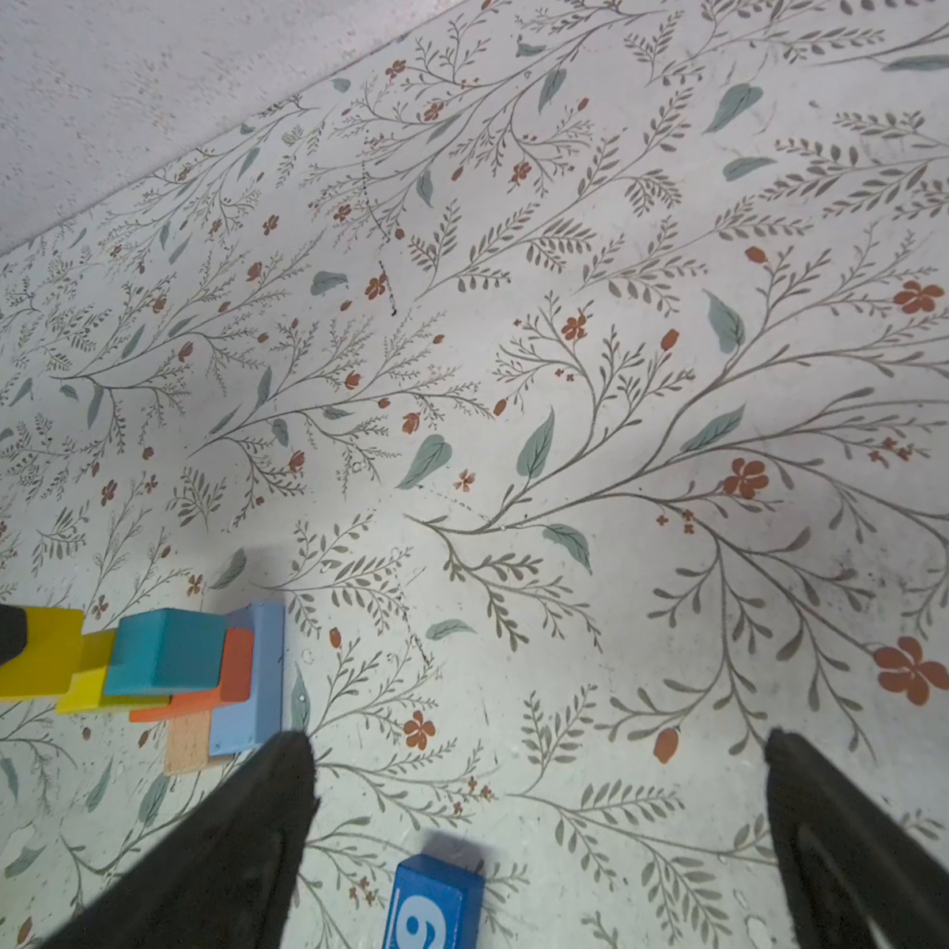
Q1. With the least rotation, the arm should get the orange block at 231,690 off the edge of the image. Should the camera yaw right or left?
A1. right

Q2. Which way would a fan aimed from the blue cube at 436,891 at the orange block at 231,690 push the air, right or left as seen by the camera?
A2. left

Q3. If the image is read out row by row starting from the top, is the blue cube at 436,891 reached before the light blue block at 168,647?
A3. no

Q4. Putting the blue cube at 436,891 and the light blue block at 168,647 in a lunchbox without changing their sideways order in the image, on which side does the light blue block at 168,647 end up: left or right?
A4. left

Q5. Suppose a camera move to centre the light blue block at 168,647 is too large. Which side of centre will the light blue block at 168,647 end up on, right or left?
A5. right

